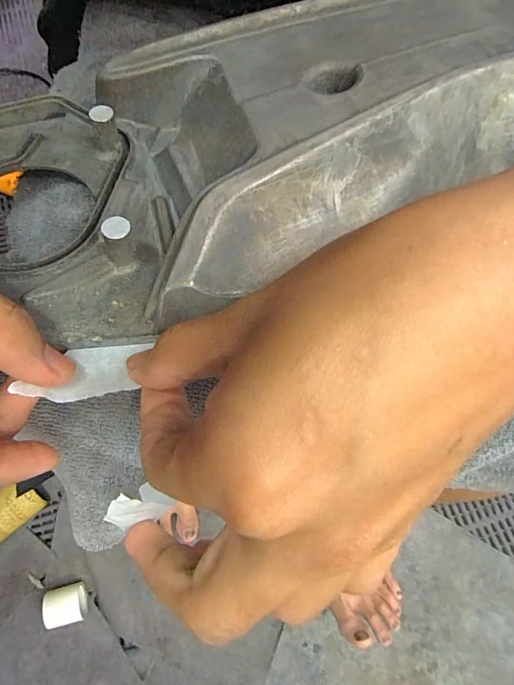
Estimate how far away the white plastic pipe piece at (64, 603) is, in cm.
55.2
